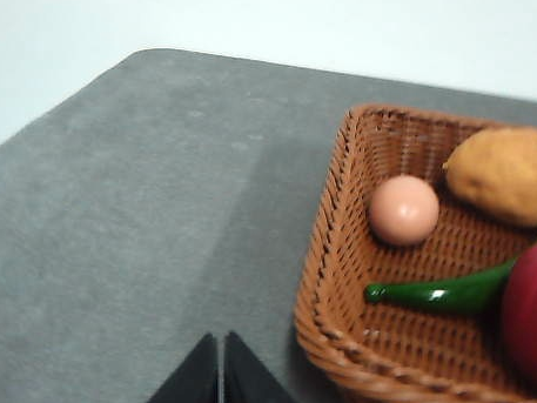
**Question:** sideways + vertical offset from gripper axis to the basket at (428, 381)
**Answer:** The alignment correction needed for the basket at (428, 381) in the gripper frame is 2.9 inches to the right and 2.0 inches down.

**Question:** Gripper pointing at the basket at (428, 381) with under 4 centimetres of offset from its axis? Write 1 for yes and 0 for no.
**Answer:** 0

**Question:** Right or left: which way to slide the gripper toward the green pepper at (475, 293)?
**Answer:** Easy: right.

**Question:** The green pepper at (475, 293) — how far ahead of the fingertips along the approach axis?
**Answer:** Approximately 6.0 inches.

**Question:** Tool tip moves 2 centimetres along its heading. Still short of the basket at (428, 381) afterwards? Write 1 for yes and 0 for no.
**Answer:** 1

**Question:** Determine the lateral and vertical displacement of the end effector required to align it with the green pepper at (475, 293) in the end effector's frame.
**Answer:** It's 5.4 inches to the right and 2.7 inches down in the gripper's frame.

